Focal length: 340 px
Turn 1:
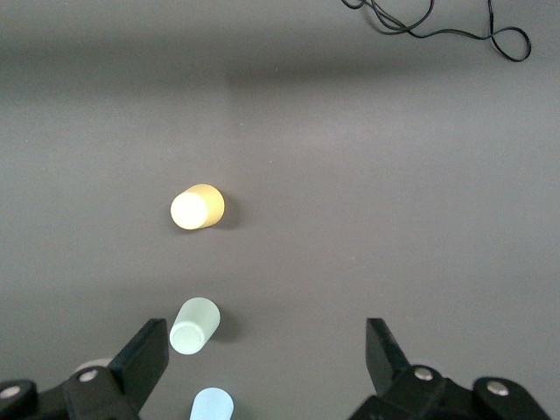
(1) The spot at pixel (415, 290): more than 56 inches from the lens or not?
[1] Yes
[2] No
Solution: 2
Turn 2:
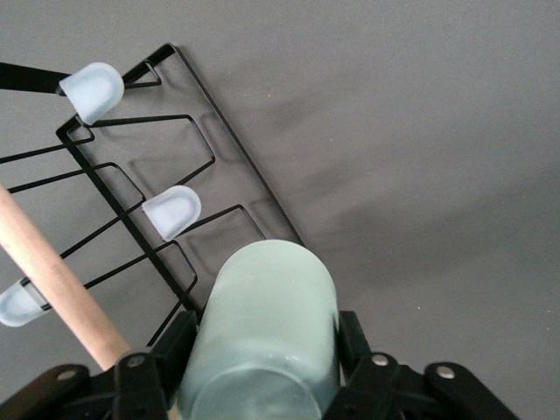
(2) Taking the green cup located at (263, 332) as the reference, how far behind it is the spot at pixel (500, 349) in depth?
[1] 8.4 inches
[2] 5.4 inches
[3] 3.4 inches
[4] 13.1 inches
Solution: 1
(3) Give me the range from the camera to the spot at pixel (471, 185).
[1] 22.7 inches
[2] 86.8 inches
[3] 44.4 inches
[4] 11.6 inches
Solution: 4
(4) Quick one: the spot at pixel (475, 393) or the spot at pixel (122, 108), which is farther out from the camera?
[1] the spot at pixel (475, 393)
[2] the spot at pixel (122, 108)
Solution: 2
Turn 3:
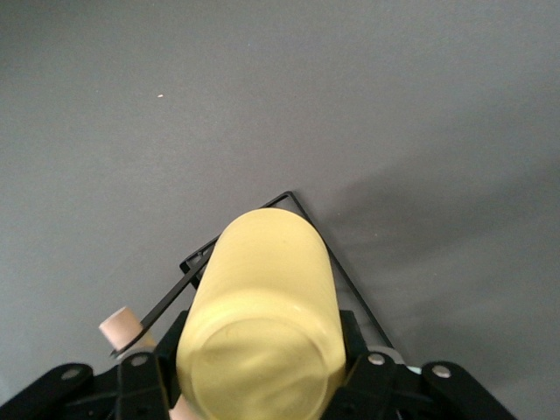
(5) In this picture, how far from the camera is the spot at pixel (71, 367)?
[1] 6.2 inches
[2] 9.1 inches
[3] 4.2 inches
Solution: 3
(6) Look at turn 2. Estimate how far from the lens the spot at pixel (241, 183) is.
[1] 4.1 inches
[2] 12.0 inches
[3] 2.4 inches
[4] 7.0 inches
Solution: 2
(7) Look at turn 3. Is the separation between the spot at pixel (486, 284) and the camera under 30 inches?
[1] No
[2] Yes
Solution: 2
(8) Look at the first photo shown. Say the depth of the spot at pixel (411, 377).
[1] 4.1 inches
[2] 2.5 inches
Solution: 1
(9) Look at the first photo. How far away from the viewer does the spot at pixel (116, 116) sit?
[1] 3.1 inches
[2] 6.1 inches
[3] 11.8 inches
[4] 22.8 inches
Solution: 4
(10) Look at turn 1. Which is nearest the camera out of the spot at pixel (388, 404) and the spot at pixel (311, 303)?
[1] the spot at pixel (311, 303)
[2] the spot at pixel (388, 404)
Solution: 2
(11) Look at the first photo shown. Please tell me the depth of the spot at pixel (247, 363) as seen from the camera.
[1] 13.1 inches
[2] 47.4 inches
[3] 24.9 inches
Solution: 3
